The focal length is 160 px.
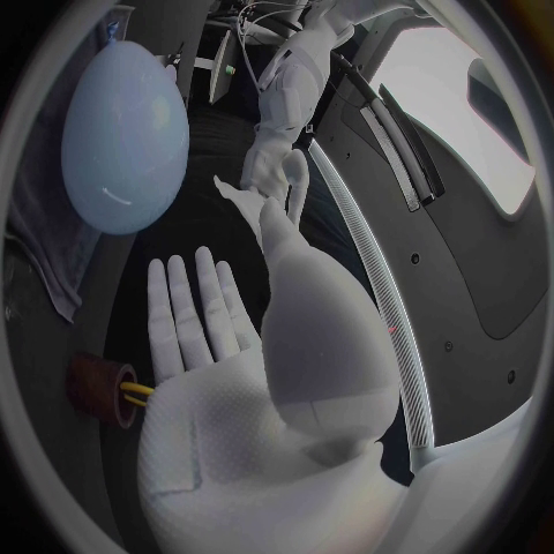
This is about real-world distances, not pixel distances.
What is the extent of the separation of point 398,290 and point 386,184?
34.62 inches

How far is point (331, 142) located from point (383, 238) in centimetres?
147.3

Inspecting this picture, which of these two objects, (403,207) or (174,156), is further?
(403,207)

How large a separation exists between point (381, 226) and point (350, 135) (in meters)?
1.158

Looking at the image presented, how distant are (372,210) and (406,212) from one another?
0.394 m

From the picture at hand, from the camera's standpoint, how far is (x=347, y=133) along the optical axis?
1.637 m

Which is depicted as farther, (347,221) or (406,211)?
(347,221)

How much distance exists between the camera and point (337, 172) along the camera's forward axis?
6.042 ft

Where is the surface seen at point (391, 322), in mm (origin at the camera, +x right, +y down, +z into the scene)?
(1070, 332, 1122)

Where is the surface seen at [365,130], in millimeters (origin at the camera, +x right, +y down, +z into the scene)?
(1154, -1454, 1395)

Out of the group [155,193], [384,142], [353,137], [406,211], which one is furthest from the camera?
[353,137]

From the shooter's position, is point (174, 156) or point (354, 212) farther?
point (354, 212)

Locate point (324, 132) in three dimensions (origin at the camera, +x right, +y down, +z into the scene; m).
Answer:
(0.864, -1.916, 2.050)

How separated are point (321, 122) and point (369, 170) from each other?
139.2cm

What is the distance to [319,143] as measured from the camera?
2173mm

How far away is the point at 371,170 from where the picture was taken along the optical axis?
1.393 m

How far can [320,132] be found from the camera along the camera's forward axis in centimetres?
214.6

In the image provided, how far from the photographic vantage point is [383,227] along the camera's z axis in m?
1.304

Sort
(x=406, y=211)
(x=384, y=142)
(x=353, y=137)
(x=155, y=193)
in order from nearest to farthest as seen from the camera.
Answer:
(x=155, y=193), (x=384, y=142), (x=406, y=211), (x=353, y=137)

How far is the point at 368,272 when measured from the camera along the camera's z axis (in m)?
1.383

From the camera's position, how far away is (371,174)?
139.9 centimetres

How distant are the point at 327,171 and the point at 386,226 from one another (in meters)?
1.161

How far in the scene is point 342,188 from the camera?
5.779 feet
